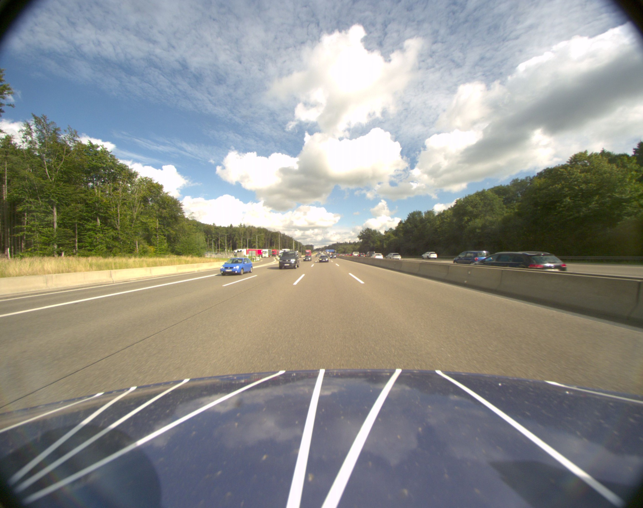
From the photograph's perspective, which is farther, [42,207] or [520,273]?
[42,207]

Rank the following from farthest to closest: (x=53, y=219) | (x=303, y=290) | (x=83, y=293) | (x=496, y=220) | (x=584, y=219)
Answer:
(x=496, y=220) > (x=53, y=219) > (x=584, y=219) > (x=83, y=293) > (x=303, y=290)

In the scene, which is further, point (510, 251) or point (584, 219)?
point (510, 251)

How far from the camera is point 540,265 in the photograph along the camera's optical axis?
9.26m

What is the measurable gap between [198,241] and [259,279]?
59.9 meters

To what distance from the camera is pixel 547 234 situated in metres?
34.3

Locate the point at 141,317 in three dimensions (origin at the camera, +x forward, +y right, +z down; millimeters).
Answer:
(6375, -5133, 1731)

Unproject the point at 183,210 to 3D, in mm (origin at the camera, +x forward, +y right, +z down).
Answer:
(75527, -46665, -15423)

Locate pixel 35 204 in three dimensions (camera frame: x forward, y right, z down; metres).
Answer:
(36.73, -46.71, -8.43)

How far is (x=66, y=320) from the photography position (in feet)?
20.9

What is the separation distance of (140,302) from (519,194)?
10093cm

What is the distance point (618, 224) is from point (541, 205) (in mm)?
10978

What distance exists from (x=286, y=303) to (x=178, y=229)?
86370mm

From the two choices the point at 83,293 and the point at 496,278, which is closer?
the point at 496,278

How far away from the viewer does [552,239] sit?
112 feet

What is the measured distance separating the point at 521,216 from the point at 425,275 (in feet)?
127

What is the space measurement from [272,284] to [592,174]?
48962 millimetres

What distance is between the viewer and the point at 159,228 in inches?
2617

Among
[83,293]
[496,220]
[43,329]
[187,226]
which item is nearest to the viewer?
[43,329]

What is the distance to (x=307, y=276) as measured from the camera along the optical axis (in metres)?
16.6

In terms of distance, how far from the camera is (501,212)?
2013 inches

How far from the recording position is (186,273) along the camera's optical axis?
22287mm

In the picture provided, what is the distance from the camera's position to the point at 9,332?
17.7 ft
